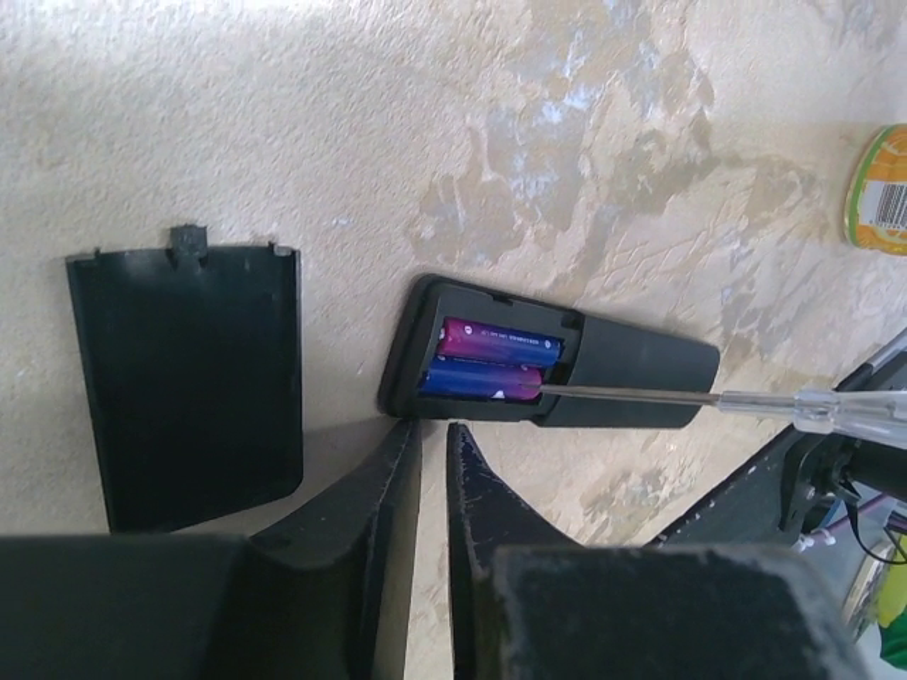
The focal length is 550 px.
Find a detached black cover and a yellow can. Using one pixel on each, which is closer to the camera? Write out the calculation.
Detached black cover: pixel (187, 326), depth ≈ 10.1 cm
Yellow can: pixel (876, 197), depth ≈ 27.2 cm
Comparison: 10.1 < 27.2
Closer: detached black cover
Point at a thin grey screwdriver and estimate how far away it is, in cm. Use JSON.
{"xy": [873, 417], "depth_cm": 10.8}
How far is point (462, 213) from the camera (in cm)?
13.8
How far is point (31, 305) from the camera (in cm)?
9.1
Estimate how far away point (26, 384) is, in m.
0.094
